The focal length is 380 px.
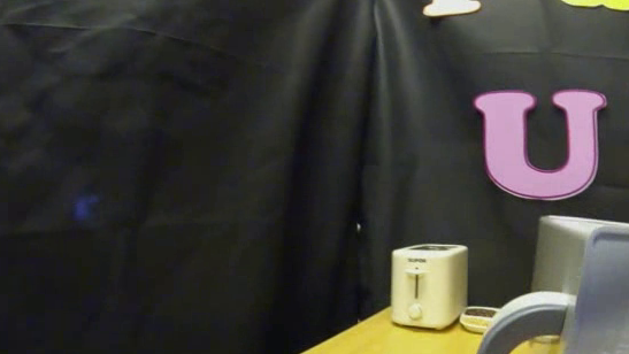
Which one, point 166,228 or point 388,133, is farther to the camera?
point 388,133

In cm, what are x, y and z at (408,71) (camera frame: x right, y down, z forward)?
(24.0, -34.0, 95.9)

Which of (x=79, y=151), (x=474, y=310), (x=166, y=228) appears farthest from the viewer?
(x=474, y=310)

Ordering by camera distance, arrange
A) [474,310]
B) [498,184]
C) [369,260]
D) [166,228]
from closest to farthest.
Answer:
1. [166,228]
2. [474,310]
3. [498,184]
4. [369,260]

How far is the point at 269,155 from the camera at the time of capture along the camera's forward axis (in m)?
0.692

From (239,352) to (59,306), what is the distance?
0.325 metres

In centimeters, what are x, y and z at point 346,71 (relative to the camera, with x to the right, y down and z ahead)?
(7.2, -31.6, 92.9)

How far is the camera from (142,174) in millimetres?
521

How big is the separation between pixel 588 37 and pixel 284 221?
86.4cm

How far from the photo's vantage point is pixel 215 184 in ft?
1.994

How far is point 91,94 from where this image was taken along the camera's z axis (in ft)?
1.533

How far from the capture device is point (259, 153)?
0.678 m

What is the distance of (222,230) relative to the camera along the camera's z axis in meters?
0.600

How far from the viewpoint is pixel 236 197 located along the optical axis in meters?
0.631

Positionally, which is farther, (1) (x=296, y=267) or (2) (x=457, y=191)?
(2) (x=457, y=191)

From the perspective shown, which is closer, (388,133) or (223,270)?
(223,270)

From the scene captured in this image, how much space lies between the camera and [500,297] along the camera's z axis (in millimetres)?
709

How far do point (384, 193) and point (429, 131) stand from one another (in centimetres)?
21.3

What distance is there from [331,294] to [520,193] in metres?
0.501

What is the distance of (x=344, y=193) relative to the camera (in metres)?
0.848

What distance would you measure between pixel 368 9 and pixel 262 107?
25.06 inches

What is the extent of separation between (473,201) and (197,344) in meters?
0.670

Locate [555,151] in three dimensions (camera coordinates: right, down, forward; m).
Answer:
(0.513, -0.098, 0.684)
